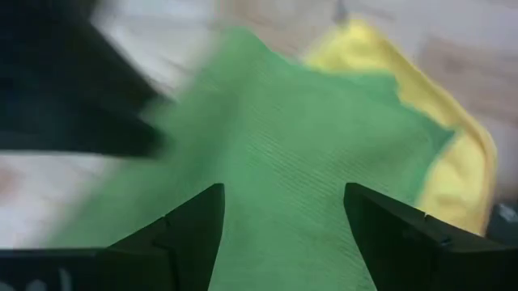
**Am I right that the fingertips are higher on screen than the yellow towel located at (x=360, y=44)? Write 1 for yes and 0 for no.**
0

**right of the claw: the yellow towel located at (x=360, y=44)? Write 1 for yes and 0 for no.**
1

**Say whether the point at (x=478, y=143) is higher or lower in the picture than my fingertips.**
higher

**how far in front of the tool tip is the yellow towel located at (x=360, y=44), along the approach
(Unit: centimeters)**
8.3 cm

